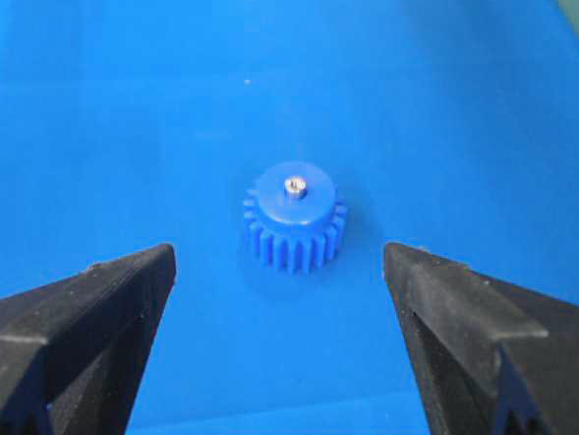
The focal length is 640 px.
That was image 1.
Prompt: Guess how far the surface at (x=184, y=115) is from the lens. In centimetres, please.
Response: 48.9

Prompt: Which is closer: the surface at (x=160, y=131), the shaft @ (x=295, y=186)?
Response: shaft @ (x=295, y=186)

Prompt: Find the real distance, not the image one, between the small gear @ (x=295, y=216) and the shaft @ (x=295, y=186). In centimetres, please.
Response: 2.0

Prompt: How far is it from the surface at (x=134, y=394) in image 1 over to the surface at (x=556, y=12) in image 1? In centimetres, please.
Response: 57.7

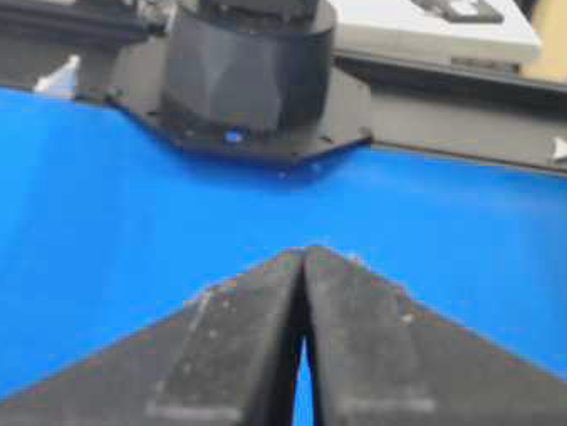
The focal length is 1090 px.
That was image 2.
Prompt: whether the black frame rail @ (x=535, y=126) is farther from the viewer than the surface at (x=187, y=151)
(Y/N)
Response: Y

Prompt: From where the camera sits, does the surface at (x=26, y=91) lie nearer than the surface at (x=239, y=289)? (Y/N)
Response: N

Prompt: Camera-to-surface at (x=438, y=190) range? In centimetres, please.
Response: 81.4

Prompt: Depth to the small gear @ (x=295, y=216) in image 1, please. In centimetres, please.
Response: 37.7

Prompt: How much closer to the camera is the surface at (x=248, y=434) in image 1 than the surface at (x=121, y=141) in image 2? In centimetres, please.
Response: 45.0

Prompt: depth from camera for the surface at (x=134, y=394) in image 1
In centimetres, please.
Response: 12.7

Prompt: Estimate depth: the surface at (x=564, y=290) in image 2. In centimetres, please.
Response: 72.3

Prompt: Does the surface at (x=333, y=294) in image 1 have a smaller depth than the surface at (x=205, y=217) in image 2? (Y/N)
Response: Y

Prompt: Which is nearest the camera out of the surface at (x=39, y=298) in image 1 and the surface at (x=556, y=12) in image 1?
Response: surface at (x=39, y=298) in image 1

